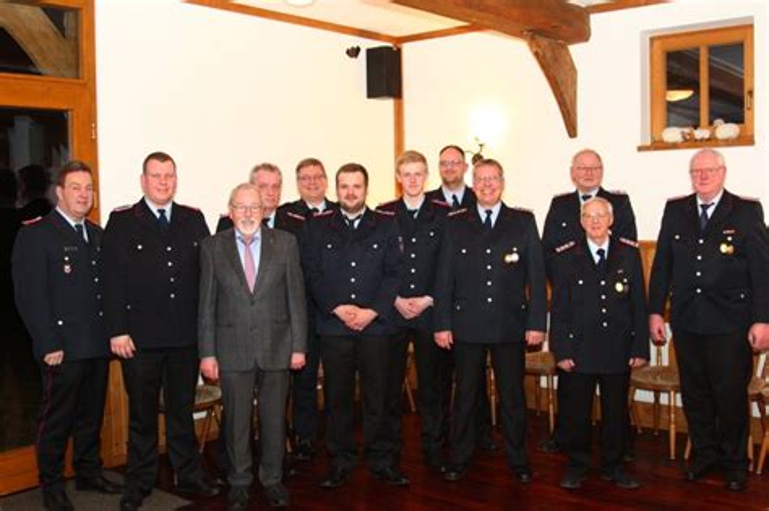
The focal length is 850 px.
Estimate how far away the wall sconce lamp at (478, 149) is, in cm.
672.3
